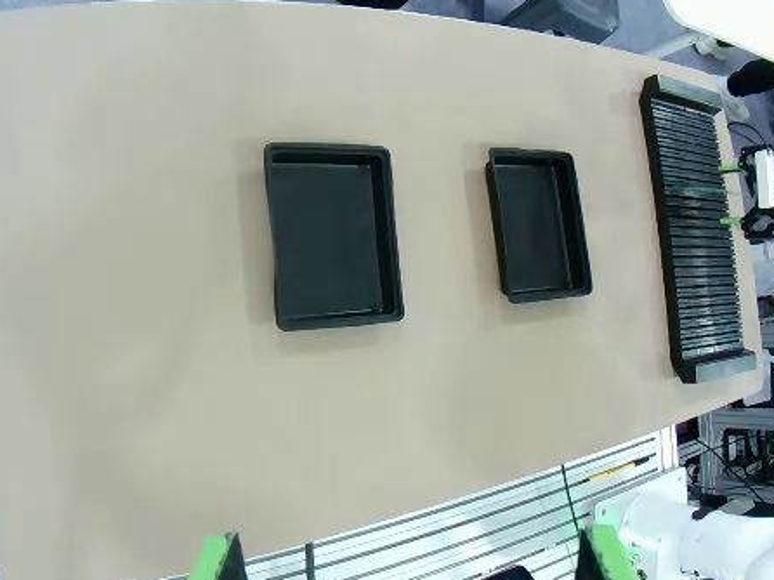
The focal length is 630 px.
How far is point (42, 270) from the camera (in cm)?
51.4
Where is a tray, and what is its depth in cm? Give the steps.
Position in the image: (332, 216)
Edges: (273, 238), (394, 229)
Apparent size = sqrt((394 - 273)**2 + (238 - 229)**2) = 121 px
Physical size ~ 13.1 cm
Distance = focal length * physical size / apparent size = 630 * 13.1 / 121 = 68.2 cm
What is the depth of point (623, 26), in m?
2.170
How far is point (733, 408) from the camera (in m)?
2.007
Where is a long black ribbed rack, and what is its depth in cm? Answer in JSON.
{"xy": [679, 112], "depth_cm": 90.8}
